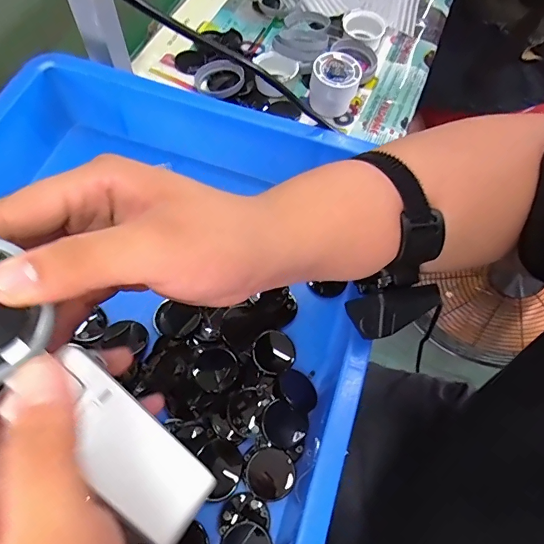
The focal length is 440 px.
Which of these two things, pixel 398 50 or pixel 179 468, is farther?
pixel 398 50

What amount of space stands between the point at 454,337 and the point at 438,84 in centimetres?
56.2

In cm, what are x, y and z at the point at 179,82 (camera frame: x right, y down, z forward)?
(-11.2, -22.9, 53.1)

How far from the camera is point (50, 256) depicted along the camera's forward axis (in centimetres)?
16.8

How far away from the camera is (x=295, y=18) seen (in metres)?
0.59

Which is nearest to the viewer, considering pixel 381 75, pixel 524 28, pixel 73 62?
pixel 73 62

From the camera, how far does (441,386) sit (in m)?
0.52

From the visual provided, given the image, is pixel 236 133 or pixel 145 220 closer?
pixel 145 220

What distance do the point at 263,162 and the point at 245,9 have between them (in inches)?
11.90

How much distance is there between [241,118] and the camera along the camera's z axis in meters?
0.41

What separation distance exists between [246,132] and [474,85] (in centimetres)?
64.6

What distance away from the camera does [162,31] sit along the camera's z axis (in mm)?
572

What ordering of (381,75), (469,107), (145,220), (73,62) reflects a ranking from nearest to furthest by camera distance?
(145,220) → (73,62) → (381,75) → (469,107)

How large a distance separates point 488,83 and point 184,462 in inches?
35.87

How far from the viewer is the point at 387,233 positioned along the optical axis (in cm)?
27.1

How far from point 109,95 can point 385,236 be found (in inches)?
12.84

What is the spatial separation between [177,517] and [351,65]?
47.1 centimetres

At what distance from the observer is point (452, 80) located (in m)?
0.87

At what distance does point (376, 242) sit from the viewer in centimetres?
27.1

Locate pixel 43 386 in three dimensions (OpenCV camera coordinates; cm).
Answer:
(-7.8, 3.9, 15.0)

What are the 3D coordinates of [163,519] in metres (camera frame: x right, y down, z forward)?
(-0.051, 0.117, 0.208)

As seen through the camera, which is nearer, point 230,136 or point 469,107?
point 230,136

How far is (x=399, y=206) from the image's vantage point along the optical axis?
27.2 centimetres
